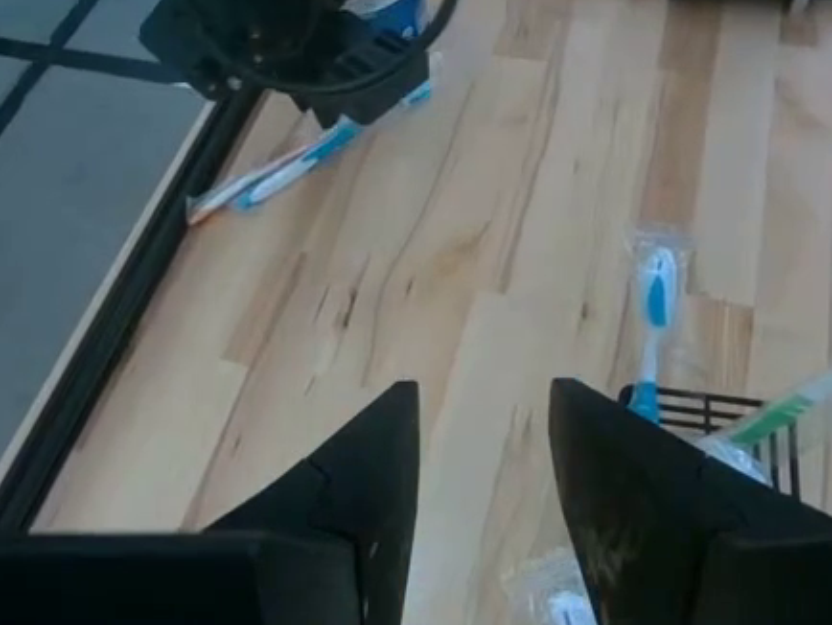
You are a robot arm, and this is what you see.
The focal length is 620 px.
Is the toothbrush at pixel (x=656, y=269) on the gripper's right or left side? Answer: right
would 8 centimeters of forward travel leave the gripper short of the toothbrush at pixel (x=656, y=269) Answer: yes
